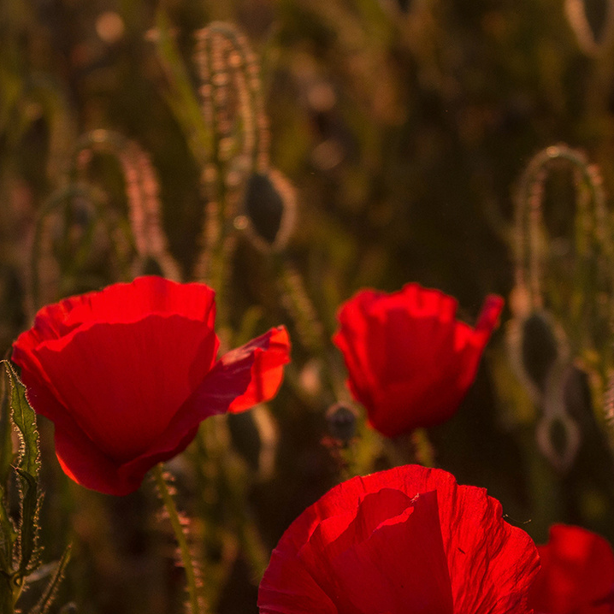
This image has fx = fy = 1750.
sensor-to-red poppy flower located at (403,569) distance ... 312 millimetres.
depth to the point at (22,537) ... 336 millimetres.
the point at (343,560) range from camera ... 310 millimetres.
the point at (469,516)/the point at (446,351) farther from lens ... The point at (446,351).
